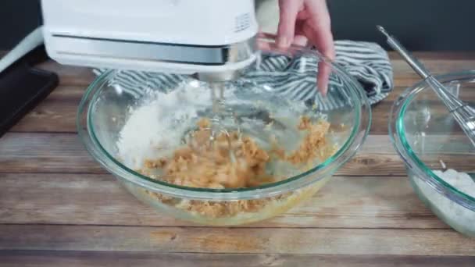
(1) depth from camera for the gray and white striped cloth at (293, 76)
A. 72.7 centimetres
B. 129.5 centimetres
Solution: A.
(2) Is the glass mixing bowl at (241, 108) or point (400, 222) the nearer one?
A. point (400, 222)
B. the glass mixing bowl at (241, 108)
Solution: A.
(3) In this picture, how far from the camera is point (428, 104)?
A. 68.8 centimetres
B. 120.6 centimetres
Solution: A.
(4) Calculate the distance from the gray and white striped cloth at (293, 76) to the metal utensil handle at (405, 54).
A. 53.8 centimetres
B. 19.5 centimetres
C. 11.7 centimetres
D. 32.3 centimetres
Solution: C.
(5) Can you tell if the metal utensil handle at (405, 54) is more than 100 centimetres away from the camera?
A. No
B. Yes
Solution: A.
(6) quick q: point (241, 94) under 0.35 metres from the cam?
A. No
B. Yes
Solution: A.
